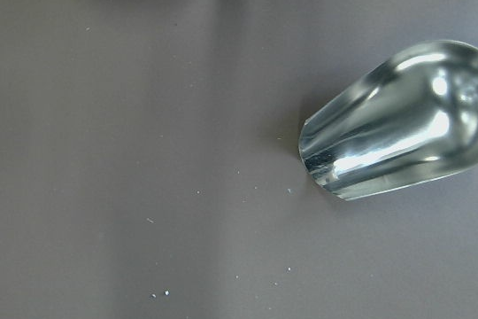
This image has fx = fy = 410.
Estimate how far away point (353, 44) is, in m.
0.340
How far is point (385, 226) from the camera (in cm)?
32.7
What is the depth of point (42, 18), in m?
0.365
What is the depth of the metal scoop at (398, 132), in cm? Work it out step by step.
True size ≈ 9.4 cm
Opposite edges: (380, 64), (412, 185)
Size in pixels = sqrt((412 - 380)^2 + (185 - 64)^2) = 125 px
Distance = focal length * true size / size in pixels = 410 * 9.4 / 125 = 30.8 cm
